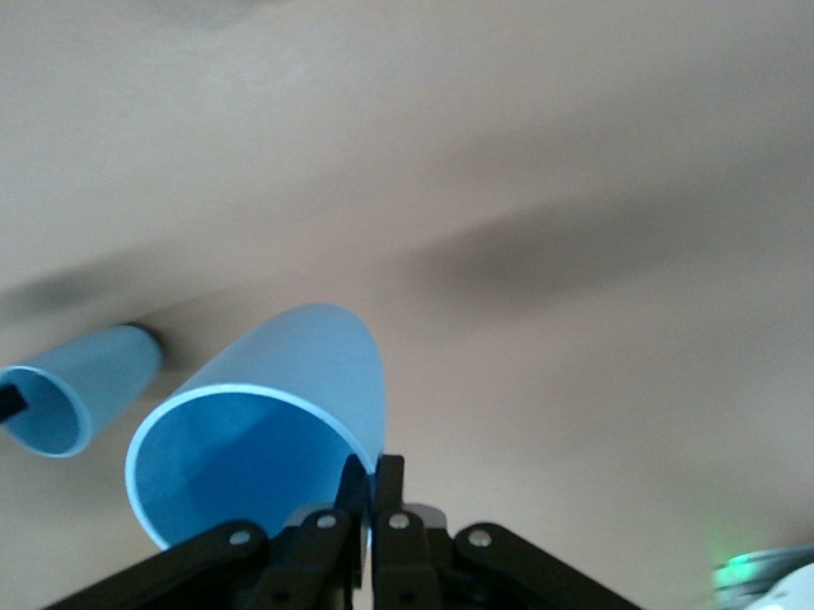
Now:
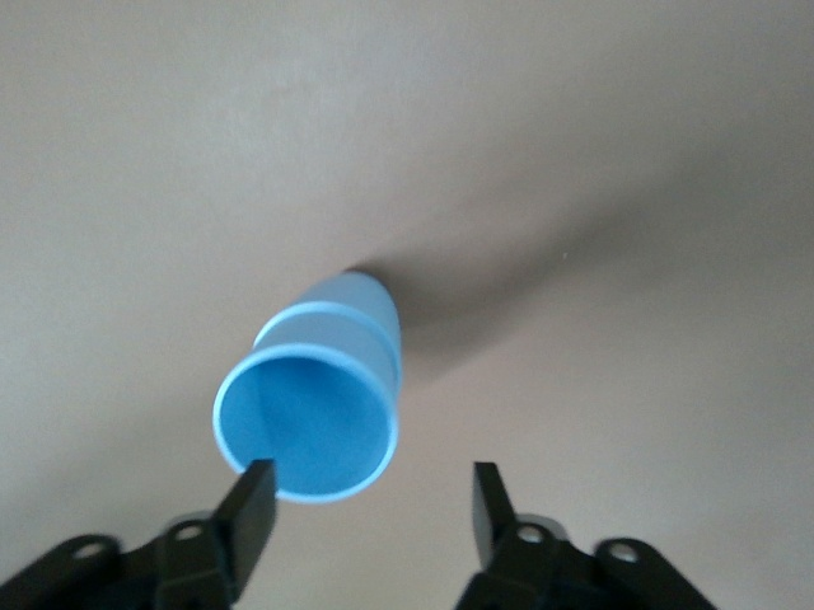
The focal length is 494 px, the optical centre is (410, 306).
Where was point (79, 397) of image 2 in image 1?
out of view
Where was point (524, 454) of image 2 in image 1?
hidden
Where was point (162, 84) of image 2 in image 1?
out of view
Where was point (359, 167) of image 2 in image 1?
[149, 258]
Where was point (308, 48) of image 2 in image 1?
[116, 170]
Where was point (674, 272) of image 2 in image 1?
hidden
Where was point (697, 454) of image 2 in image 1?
hidden
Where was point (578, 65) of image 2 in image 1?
[312, 231]
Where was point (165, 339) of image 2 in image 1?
out of view
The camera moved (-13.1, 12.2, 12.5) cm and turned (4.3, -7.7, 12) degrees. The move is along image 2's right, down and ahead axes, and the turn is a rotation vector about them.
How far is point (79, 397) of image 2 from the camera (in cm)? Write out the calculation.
In image 1: out of view, so can't triangulate
Depth by eye ≈ 40.3 cm
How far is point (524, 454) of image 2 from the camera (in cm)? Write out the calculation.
In image 1: hidden, so can't triangulate
Depth by eye ≈ 38.8 cm
